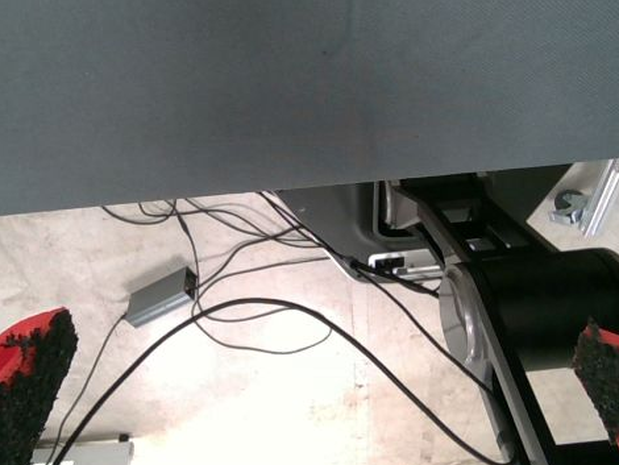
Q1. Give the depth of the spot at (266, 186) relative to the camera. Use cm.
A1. Depth: 24.1 cm.

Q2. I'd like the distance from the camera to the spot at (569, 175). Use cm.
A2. 134.0 cm, roughly.

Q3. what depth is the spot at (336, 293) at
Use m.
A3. Roughly 1.538 m.

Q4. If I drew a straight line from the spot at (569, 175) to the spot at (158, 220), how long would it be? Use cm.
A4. I'd say 106.0 cm.

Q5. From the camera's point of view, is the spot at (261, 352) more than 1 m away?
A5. yep

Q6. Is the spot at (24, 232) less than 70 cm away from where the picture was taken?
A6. nope

